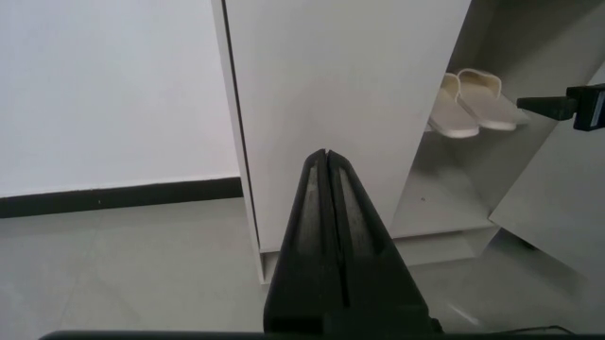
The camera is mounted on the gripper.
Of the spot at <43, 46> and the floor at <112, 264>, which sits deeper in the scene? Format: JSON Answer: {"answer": "floor at <112, 264>"}
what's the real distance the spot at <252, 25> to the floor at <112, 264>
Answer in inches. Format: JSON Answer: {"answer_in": 19.6}
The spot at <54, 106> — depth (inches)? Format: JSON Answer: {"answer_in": 18.2}
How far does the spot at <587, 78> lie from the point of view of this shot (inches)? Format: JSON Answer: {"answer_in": 13.0}
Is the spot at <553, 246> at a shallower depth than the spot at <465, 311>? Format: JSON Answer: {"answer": true}
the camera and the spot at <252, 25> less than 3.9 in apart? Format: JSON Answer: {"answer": false}
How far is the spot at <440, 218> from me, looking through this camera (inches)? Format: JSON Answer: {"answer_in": 19.3}
